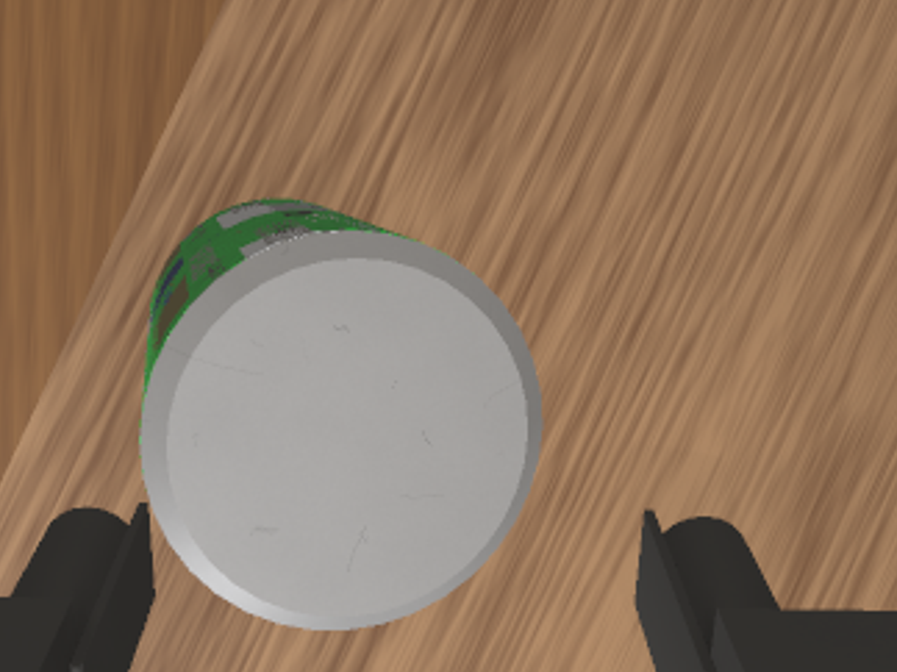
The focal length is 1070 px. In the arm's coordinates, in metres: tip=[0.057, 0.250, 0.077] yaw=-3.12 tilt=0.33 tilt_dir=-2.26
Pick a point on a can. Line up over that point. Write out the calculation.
Can: at (331, 415)
Going straight down, the gripper lands at: (359, 490)
Gap right in the image ≈ -0.005 m
Gap up in the image ≈ 0.013 m
Image right, in the arm's axes = (cos(yaw), sin(yaw)) = (cos(-3.12), sin(-3.12)) = (-1.000, -0.022)
Image up, in the arm's axes = (-sin(yaw), cos(yaw)) = (0.022, -1.000)
Move = gap right * image right + gap up * image up = -0.005 * (-1.000, -0.022) + 0.013 * (0.022, -1.000) = (0.005, -0.013) m
New position = tip + move = (0.057, 0.250) + (0.005, -0.013) = (0.062, 0.237) m
Length of the move = sqrt(0.005^2 + (-0.013)^2) = 0.014 m
Lined up already (within 0.02 m)? 0.014 < 0.02, so yes
